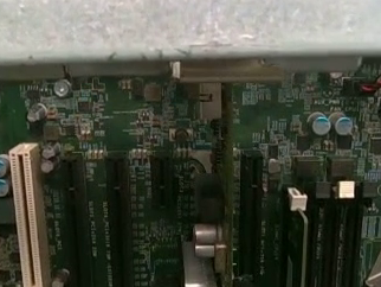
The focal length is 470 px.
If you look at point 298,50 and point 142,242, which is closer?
point 298,50

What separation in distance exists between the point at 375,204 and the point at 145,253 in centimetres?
11.1

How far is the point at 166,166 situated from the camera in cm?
20.8

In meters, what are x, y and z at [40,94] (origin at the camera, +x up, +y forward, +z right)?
(0.022, 0.206, -0.067)

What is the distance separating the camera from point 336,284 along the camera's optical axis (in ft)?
0.75

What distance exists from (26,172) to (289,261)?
12.4cm

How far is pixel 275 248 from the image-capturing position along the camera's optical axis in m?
0.23

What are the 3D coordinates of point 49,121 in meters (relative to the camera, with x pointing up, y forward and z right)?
(0.010, 0.209, -0.064)

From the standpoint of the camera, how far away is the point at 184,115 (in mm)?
210

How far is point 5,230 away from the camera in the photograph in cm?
22.0

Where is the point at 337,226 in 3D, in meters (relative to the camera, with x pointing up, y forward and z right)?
(-0.039, 0.219, 0.069)

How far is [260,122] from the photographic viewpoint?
0.694ft

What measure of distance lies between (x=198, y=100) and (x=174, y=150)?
0.03m

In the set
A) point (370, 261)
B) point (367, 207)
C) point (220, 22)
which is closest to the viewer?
point (220, 22)

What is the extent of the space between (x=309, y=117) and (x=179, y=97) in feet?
0.19

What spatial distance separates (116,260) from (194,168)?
2.32 inches

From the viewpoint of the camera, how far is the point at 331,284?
0.23 meters

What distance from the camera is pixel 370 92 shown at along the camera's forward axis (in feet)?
0.64

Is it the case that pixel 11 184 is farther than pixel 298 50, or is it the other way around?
pixel 11 184

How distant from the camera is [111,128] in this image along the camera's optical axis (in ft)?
0.69

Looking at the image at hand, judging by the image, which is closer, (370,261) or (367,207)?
(367,207)

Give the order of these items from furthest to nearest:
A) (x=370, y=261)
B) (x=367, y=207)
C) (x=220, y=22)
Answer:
(x=370, y=261), (x=367, y=207), (x=220, y=22)

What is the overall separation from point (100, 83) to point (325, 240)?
0.13 m
